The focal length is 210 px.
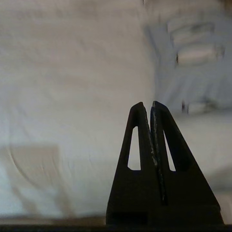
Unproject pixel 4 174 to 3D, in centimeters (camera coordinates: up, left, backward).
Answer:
(-13.6, 25.9, -50.4)

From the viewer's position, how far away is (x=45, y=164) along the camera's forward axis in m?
0.49

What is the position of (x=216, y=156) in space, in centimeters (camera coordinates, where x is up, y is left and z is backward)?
(-9.5, -23.4, -46.4)

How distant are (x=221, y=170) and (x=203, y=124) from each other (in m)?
0.12

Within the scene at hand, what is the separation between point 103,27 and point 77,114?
1.885 ft

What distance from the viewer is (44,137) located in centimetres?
50.5

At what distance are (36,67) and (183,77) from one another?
493 millimetres

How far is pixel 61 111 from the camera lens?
21.79 inches

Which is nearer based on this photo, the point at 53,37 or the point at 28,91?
the point at 28,91

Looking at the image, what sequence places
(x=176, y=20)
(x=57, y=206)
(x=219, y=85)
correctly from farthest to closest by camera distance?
(x=176, y=20), (x=57, y=206), (x=219, y=85)

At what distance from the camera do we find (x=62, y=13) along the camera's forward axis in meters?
1.11

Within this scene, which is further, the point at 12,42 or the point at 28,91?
the point at 12,42

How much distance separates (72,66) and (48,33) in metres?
0.33

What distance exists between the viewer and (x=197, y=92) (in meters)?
0.46

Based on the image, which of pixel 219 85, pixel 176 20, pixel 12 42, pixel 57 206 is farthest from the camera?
pixel 12 42

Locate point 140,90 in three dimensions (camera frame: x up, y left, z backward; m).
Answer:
(0.074, -0.071, -0.605)

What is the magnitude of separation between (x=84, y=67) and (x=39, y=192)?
39.8 centimetres

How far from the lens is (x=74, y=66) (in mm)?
711

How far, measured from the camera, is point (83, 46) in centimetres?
82.9

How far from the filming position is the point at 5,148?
1.621ft

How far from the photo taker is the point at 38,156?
48.7cm

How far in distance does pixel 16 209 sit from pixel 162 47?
1.995 ft
